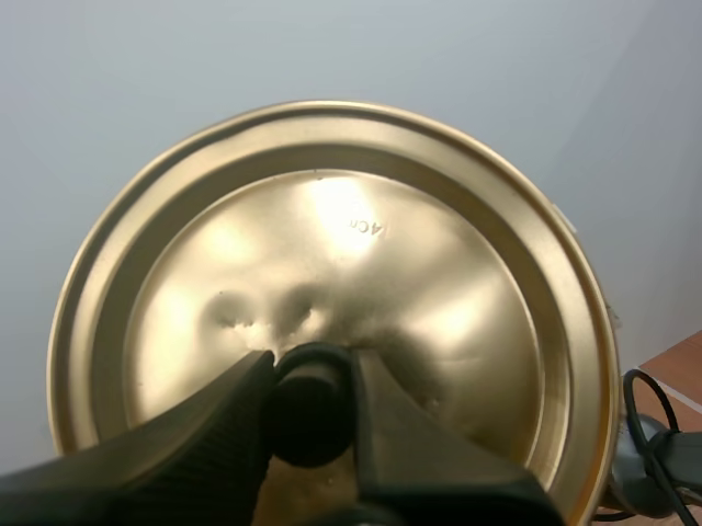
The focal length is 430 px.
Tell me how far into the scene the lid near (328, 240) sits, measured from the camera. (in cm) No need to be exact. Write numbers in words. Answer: fourteen centimetres
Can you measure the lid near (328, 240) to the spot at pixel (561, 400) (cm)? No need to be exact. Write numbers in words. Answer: nine centimetres
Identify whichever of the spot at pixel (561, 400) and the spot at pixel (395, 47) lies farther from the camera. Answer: the spot at pixel (395, 47)
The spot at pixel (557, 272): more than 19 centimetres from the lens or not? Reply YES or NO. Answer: NO
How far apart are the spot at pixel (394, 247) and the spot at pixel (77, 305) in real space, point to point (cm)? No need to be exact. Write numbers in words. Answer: ten centimetres
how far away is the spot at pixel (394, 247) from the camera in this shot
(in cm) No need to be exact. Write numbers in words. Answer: fourteen centimetres
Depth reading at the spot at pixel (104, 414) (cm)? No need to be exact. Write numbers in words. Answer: fourteen centimetres
